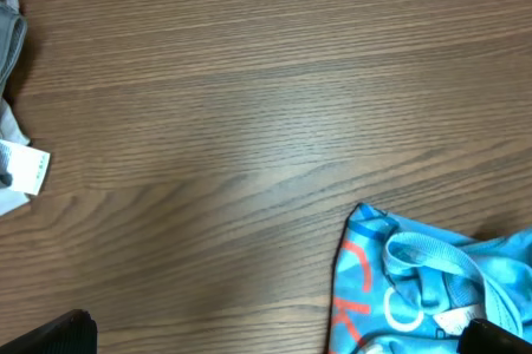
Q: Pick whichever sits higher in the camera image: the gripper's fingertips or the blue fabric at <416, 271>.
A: the blue fabric at <416, 271>
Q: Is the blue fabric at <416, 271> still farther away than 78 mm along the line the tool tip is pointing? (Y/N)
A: Y
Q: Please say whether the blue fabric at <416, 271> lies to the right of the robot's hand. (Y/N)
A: Y
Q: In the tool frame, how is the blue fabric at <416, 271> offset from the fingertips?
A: right by 112 mm, down by 121 mm, forward by 184 mm
